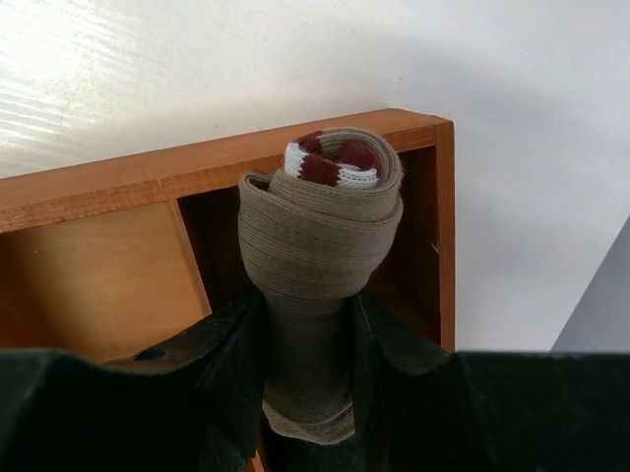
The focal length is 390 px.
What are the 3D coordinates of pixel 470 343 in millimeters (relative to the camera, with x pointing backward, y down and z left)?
(-232, 66, -88)

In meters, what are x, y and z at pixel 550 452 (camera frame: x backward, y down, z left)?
(-0.029, 0.017, -0.017)

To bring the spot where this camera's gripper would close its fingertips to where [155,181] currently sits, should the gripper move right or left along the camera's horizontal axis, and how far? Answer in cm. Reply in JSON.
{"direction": "left", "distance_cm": 4.2}

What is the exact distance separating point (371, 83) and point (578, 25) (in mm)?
96

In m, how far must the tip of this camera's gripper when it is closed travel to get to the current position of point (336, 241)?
0.047

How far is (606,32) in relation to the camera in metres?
0.171

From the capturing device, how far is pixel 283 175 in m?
0.108

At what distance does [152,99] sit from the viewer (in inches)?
5.56

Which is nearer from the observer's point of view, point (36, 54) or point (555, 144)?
point (36, 54)

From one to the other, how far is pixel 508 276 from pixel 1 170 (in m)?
0.239

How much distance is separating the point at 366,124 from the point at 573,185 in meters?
0.132

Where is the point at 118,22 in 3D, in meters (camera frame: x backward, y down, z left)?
(-0.128, -0.071, 0.069)

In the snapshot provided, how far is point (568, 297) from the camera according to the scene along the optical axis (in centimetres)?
23.5

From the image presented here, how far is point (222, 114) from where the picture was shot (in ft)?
0.492

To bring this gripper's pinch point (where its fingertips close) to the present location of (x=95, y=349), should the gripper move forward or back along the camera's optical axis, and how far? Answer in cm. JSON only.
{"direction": "forward", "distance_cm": 2.3}

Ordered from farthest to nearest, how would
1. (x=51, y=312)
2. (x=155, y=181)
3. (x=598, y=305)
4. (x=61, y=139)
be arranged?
(x=598, y=305)
(x=51, y=312)
(x=61, y=139)
(x=155, y=181)

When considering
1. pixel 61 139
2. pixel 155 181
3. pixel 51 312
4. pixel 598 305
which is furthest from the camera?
pixel 598 305

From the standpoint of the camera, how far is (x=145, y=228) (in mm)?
156

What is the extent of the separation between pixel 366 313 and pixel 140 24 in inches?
4.77

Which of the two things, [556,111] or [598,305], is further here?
[598,305]

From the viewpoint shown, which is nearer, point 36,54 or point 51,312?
point 36,54

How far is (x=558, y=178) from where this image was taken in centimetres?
19.7

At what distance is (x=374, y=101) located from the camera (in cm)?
16.2

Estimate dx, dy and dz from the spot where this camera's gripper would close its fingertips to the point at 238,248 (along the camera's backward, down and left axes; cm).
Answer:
(-1.9, -1.2, 3.1)

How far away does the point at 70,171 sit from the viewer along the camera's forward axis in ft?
0.448

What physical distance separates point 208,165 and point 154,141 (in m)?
0.050

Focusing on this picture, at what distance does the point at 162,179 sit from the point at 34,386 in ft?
0.275
